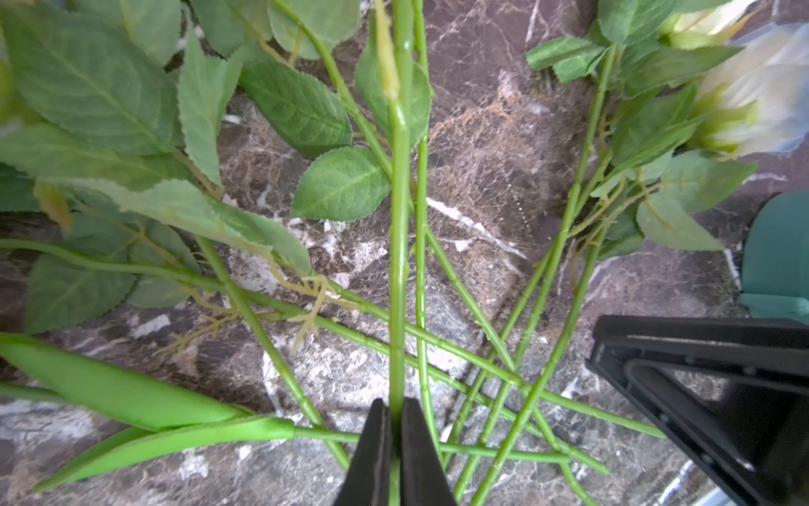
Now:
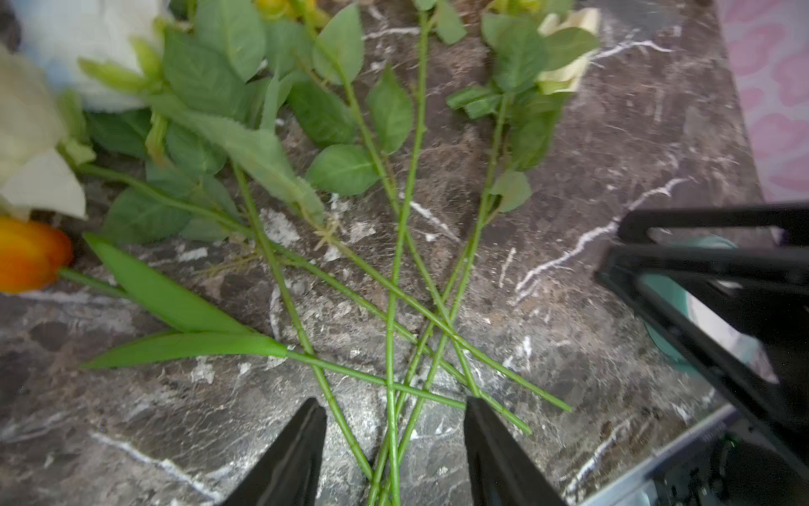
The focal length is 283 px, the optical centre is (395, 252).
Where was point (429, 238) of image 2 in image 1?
[460, 247]
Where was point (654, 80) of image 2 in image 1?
out of view
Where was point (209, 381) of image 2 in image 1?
[203, 474]
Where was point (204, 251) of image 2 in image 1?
[164, 318]
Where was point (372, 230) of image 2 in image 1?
[382, 250]
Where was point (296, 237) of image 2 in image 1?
[283, 277]
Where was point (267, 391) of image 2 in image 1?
[276, 473]
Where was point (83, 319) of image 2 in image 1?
[30, 431]
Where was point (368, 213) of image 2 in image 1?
[375, 228]
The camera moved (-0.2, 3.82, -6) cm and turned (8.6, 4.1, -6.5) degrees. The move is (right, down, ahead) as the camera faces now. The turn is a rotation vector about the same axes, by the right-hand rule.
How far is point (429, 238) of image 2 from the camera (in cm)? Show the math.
Same point in image 1: (460, 247)
Lens distortion: small
With the camera's turn undone = (460, 247) rotated by (-8.6, -4.1, 6.5) degrees = (437, 296)
Parallax in y = 296 - 238 = 58 px
Pixels from centre = 296 - 252 = 44 px
Depth = (focal length * move down - pixels from centre * move ahead) / parallax = (283 * 3.82 - 44 * (-6)) / 58 = (1081.06 - (-264)) / 58 = 1345.06 / 58 = 23.2 cm
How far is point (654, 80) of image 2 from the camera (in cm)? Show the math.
Same point in image 1: out of view, so can't triangulate
Depth by eye ~ 34.4 cm
